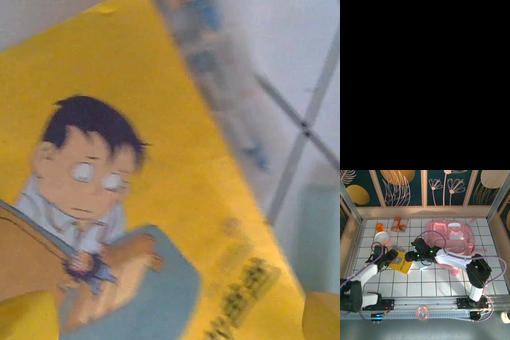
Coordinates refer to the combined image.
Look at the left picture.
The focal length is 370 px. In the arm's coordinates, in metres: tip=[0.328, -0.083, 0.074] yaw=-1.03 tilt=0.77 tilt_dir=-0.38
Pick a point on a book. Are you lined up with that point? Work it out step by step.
Book: pixel (157, 230)
Spot straight below the gripper: (90, 266)
Error right in the picture ≈ 0.029 m
Error up in the picture ≈ 0.011 m
Picture right, in the arm's axes = (cos(yaw), sin(yaw)) = (cos(-1.03), sin(-1.03)) = (0.515, -0.857)
Picture up, in the arm's axes = (-sin(yaw), cos(yaw)) = (0.857, 0.515)
Move = error right × picture right + error up × picture up = 0.029 × (0.515, -0.857) + 0.011 × (0.857, 0.515) = (0.024, -0.019) m
Goal = tip + move = (0.328, -0.083) + (0.024, -0.019) = (0.352, -0.102) m
Length of the move = √(0.024² + (-0.019)²) = 0.031 m
Lined up (within 0.02 m)? 0.031 ≥ 0.02, so no
